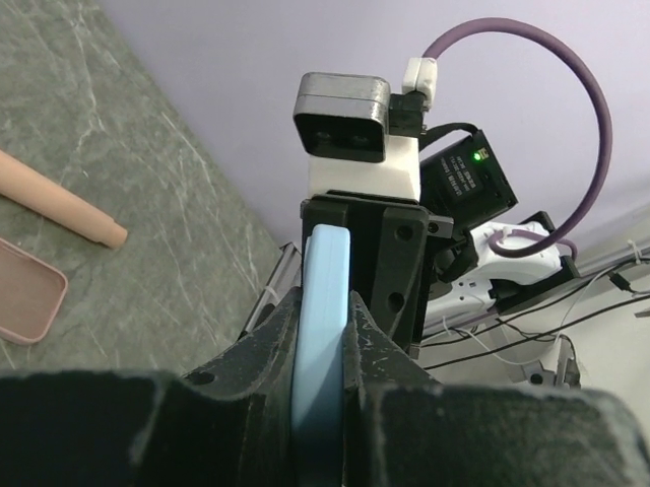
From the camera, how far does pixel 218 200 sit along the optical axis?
2.366ft

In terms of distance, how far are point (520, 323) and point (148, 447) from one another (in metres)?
0.903

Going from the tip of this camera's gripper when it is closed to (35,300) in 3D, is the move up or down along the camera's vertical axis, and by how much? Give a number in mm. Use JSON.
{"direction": "down", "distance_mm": 33}

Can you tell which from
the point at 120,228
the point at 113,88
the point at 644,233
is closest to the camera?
the point at 120,228

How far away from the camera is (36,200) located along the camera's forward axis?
422 millimetres

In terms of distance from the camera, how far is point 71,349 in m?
0.409

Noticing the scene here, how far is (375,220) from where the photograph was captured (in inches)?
8.56

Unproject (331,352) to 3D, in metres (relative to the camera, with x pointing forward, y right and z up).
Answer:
(0.103, 0.002, -0.026)

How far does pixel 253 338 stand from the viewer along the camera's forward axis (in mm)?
99

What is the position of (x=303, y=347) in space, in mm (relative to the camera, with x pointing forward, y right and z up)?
(104, -5, -25)

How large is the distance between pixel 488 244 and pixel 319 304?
342mm

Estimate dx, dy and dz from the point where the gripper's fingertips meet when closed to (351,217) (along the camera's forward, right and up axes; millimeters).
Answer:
(71, 13, 31)

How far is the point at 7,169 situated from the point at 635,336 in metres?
1.241

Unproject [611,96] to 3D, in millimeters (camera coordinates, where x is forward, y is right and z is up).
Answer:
(686, 467, 238)

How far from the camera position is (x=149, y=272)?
53.1 centimetres

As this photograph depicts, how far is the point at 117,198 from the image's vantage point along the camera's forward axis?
0.538 meters

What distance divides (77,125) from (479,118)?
0.588 m

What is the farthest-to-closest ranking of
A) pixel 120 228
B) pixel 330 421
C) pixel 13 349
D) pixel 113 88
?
pixel 113 88 > pixel 120 228 > pixel 13 349 > pixel 330 421

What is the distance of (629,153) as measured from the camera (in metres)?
0.728

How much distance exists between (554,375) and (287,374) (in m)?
0.893

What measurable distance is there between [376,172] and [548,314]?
72.6cm

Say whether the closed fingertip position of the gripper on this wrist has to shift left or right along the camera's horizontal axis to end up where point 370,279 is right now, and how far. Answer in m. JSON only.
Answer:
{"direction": "right", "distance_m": 0.022}

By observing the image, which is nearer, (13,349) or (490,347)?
(13,349)

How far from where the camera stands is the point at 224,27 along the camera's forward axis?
69.8 cm

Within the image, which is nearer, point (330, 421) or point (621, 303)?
point (330, 421)

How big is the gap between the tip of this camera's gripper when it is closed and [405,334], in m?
0.091

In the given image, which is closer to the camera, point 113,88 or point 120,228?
point 120,228
